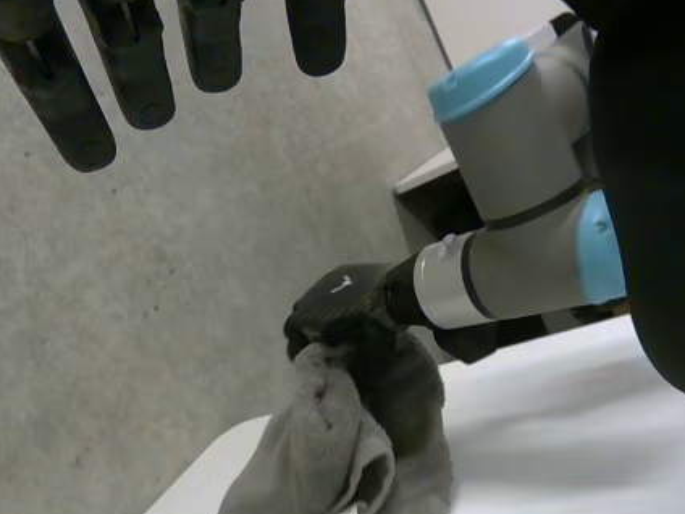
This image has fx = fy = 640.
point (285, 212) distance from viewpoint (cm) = 128.1
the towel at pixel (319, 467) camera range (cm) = 46.8
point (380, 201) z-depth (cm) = 168.2
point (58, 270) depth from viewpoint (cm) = 79.6
